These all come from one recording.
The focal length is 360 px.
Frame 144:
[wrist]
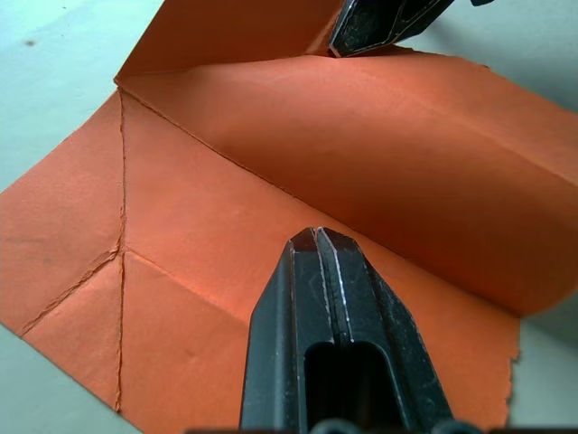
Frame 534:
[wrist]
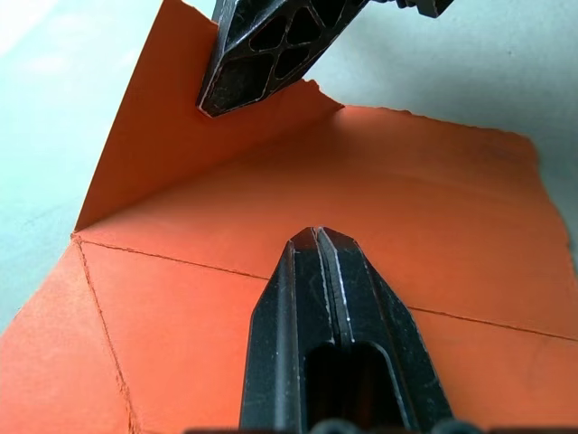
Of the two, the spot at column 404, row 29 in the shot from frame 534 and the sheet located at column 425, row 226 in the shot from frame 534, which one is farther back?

the spot at column 404, row 29 in the shot from frame 534

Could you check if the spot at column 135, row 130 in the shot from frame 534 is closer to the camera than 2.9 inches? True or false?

false

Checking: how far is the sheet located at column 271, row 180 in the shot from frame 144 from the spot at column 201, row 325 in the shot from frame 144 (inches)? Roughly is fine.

~2 inches

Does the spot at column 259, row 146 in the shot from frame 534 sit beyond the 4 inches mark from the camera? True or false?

true

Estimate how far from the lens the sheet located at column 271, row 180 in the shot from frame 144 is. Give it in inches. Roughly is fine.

~4 inches

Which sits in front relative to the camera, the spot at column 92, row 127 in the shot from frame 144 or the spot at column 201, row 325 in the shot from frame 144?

the spot at column 201, row 325 in the shot from frame 144

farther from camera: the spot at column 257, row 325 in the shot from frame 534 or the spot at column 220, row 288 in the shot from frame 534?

the spot at column 220, row 288 in the shot from frame 534

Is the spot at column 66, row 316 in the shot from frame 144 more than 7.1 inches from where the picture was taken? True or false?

false

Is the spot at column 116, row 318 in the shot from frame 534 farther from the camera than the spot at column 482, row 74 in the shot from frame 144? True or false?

false

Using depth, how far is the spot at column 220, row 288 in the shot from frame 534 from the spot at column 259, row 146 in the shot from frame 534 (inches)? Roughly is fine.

~2 inches

